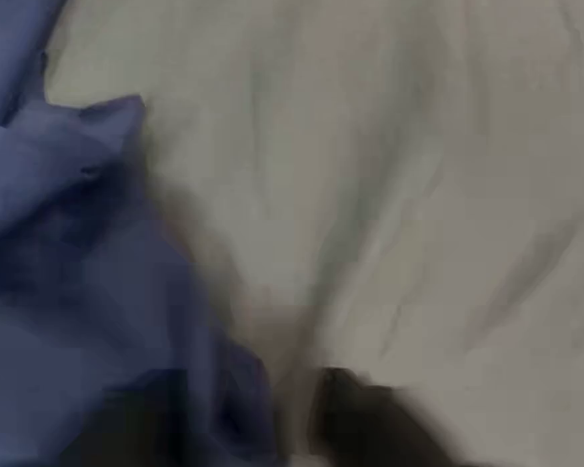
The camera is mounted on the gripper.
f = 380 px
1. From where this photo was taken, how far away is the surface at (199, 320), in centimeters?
about 11.4 centimeters
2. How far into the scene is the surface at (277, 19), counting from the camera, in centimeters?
about 16.9 centimeters
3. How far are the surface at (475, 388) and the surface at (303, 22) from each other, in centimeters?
about 17.4 centimeters
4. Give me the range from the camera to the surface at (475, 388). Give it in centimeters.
about 11.3 centimeters
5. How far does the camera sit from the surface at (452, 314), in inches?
about 4.8 inches
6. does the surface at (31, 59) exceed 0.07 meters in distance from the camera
yes
